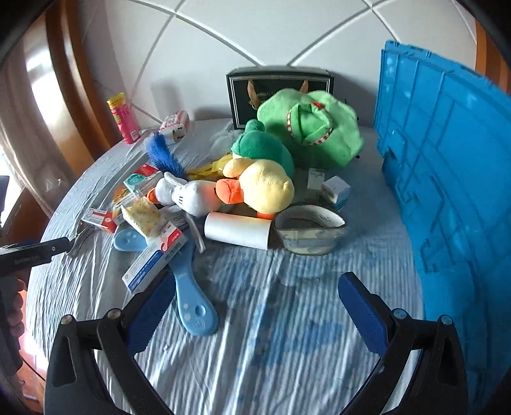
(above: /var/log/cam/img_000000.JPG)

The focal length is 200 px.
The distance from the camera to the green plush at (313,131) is 12.8 inches.
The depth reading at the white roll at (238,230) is 10.9 inches.
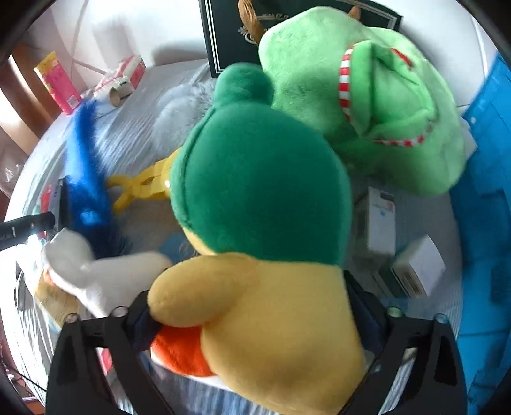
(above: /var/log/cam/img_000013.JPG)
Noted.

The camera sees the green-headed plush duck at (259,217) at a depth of 3.1 inches.
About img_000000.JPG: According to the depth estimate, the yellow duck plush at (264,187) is 9.8 inches from the camera.
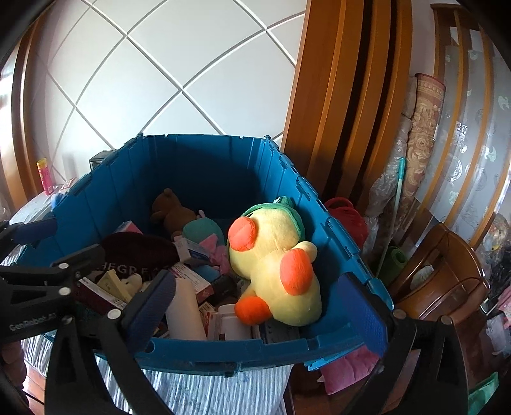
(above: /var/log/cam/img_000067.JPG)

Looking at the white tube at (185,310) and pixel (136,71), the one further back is pixel (136,71).
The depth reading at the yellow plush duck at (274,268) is 8.1 inches.
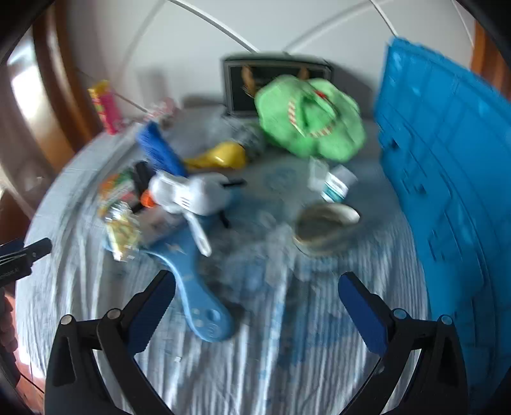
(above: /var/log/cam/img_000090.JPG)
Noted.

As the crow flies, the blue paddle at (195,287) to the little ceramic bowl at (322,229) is 8.1 inches.
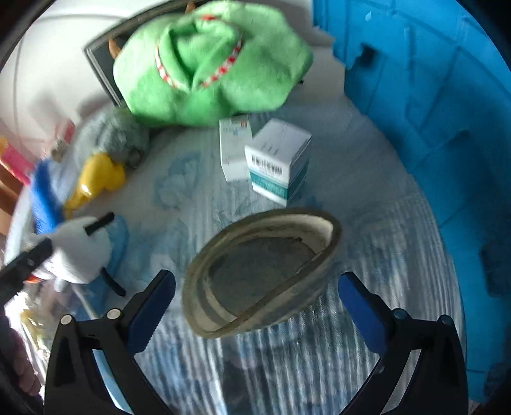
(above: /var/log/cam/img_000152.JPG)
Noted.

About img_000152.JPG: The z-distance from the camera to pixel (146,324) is 2.7 inches.
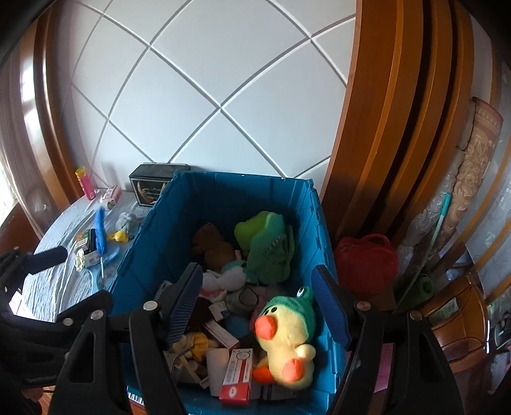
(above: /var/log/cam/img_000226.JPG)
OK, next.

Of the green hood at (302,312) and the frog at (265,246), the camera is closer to the green hood.
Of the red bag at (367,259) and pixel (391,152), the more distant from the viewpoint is the red bag at (367,259).
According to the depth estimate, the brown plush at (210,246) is 23.7 inches from the camera.
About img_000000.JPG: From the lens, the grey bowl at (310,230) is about 10.4 inches away.
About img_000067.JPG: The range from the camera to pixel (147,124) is 26.6 inches.
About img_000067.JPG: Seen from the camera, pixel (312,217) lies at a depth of 10.4 inches.
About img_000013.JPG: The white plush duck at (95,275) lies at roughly 3.3 inches from the camera.
